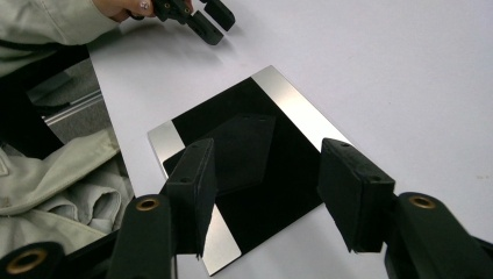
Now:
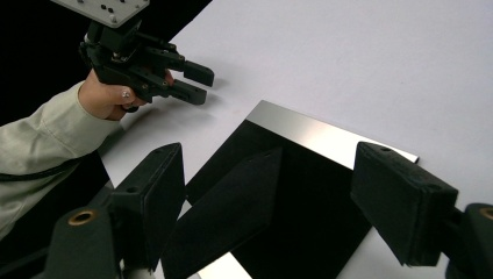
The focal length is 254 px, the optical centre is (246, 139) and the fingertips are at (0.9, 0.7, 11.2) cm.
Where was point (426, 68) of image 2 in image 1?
[412, 98]
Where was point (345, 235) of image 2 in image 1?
[300, 203]
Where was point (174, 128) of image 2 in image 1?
[178, 55]
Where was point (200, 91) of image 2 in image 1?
[217, 33]
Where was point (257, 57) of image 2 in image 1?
[279, 18]
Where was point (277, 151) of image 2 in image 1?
[271, 119]
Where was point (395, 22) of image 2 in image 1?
[410, 45]
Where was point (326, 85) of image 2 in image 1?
[330, 76]
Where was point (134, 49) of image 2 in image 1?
out of view
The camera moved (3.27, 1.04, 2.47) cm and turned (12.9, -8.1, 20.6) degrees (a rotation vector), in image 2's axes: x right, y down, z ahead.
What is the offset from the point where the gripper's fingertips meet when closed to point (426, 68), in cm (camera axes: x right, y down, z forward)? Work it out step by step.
In image 1: (412, 98)
Lens distortion: small
Corrected for the turn = (412, 98) rotated by (-12.9, 8.1, -20.6) degrees = (443, 87)
Parallax in y = 87 − 68 = 19 px
Pixels from centre = 87 − 139 = -52 px
Depth = (focal length × move down − pixels from centre × move ahead) ÷ parallax = (254 × 1.04 − (-52) × 2.47) ÷ 19 = (264.16 − (-128.44)) ÷ 19 = 392.6 ÷ 19 = 20.7 cm
Right of the camera ≈ 14.9 cm
Down from the camera ≈ -5.9 cm
From the fingertips = (right, down, depth) − fingertips = (14.9, -5.9, 20.7) − (0.9, 0.7, 11.2) = (14.0, -6.6, 9.5) cm
Between the fingers? no
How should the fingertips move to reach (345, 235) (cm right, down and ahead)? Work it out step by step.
In image 1: (300, 203)
Lens distortion: small
Corrected for the turn = (300, 203) rotated by (-12.9, 8.1, -20.6) degrees = (377, 238)
Parallax in x = 377 − 345 = 32 px
Pixels from centre = 377 − 246 = 131 px
Depth = (focal length × move right − pixels from centre × move ahead) ÷ parallax = (254 × 3.27 − 131 × 2.47) ÷ 32 = (830.58 − 323.57) ÷ 32 = 507.01 ÷ 32 = 15.8 cm
Right of the camera = (x − centre x) × depth ÷ focal length = (345 − 246) × 15.8 ÷ 254 = 6.2 cm
Down from the camera = (y − centre y) × depth ÷ focal length = (235 − 139) × 15.8 ÷ 254 = 6.0 cm
From the fingertips = (right, down, depth) − fingertips = (6.2, 6.0, 15.8) − (0.9, 0.7, 11.2) = (5.3, 5.3, 4.6) cm
Between the fingers? no
